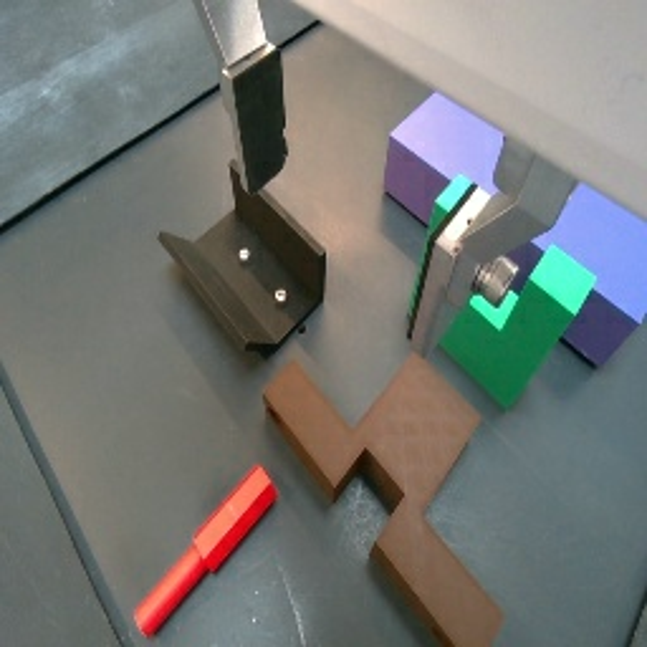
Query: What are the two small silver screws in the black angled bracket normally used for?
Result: Screws like those are normally used to fasten a part firmly to a surface.
Query: Quick one: depth of the spot at column 370, row 473?
Result: The camera is 28.2cm from the spot at column 370, row 473.
Query: How far does the camera sit from the spot at column 557, row 529?
Result: It's 27.2cm away.
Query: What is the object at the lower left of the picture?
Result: A red peg-like piece with a thicker end
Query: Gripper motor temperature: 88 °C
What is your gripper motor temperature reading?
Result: 88 °C
Query: how far away is the dark fixture at column 248, row 274 from the camera in this shot
Result: Its depth is about 35.9cm.
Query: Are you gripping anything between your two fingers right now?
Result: No, the gripper's fingers are apart with nothing held between them.
